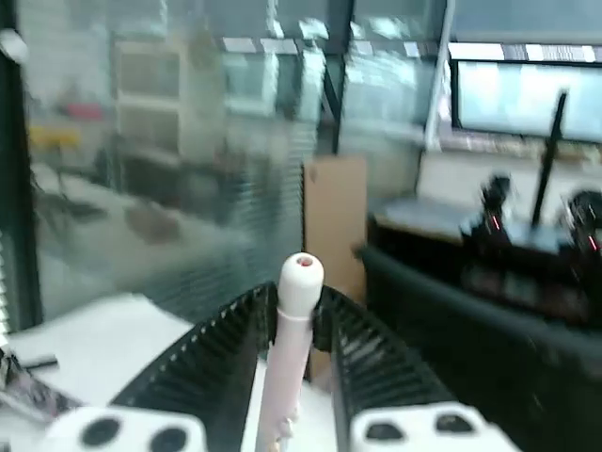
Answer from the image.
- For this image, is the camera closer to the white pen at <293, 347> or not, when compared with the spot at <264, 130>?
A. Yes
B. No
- A
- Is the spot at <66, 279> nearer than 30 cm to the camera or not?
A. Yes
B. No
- B
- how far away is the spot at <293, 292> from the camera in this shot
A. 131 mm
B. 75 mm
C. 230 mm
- A
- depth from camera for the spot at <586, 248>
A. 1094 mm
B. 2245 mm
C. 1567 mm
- A
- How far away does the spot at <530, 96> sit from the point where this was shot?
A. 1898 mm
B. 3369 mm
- A
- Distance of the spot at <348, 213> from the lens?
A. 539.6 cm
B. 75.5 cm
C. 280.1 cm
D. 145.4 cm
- D
